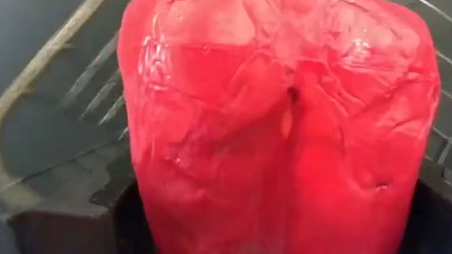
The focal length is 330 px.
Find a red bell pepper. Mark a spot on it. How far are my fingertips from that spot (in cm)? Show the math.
Where the fingertips would meet: at (263, 140), depth ≈ 11.0 cm
Red bell pepper: at (281, 109), depth ≈ 6.5 cm
Ahead = object depth − fingertip depth = 6.5 − 11.0 = -4.5 cm
Right of the fingertips ≈ -0.1 cm
Down from the fingertips ≈ -1.4 cm
Total distance = √(ahead² + right² + down²) = √((-4.5)² + (-0.1)² + (-1.4)²) = 4.7 cm
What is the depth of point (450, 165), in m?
0.28
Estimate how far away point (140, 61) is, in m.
0.07
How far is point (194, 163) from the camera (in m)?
0.06
